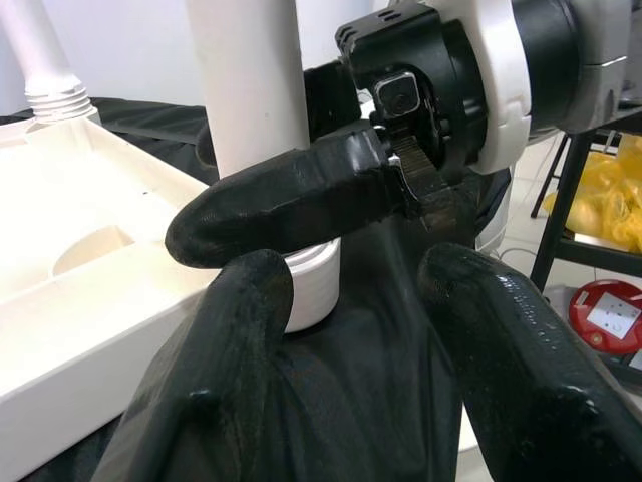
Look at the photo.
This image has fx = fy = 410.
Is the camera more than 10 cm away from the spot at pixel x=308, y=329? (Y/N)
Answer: Y
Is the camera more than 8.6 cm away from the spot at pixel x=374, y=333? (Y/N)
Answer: Y
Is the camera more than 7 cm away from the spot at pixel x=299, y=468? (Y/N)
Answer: Y
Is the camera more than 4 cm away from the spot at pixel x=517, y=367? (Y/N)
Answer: Y
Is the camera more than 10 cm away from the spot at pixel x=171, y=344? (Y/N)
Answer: N
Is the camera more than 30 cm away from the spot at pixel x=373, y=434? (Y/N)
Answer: N
